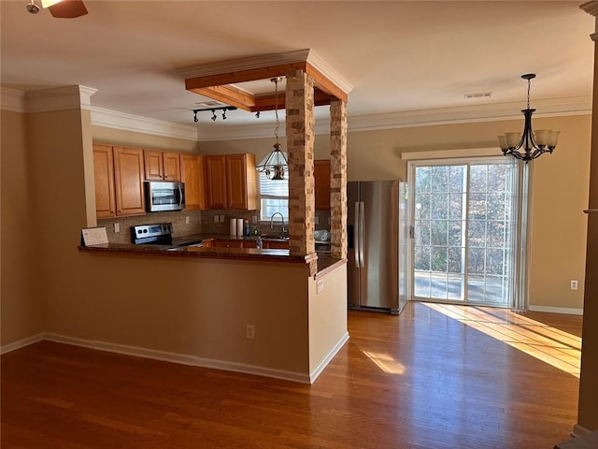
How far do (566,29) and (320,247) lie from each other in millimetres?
3486

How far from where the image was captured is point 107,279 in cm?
389

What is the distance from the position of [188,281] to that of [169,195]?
2.22 meters

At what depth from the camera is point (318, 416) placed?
107 inches

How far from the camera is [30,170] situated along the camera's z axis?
4.08 metres

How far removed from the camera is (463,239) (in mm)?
5320

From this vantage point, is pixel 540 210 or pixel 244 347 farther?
pixel 540 210

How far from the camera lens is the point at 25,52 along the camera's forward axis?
2.87 metres

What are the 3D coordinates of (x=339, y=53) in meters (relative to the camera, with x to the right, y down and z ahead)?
(0.31, -1.28, 3.00)

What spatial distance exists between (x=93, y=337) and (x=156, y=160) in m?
2.38

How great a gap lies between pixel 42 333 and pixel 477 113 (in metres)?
5.64

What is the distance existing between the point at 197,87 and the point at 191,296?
5.92ft

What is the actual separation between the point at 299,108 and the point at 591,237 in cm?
207

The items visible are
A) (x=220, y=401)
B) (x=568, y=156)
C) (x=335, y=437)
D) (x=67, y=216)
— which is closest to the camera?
(x=335, y=437)

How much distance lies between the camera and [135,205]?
4.96m

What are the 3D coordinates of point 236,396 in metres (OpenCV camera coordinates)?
(-0.47, 1.30, 3.02)

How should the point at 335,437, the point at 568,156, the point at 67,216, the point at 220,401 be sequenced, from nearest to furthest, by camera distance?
the point at 335,437
the point at 220,401
the point at 67,216
the point at 568,156

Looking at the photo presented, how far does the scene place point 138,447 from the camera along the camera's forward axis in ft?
7.96

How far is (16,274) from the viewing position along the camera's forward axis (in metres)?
4.00

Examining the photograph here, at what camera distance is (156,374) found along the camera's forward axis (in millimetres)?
3408

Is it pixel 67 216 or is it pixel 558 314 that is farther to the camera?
pixel 558 314

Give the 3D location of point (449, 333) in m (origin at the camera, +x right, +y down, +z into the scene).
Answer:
(1.61, 1.16, 4.27)

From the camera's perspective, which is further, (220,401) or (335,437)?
(220,401)
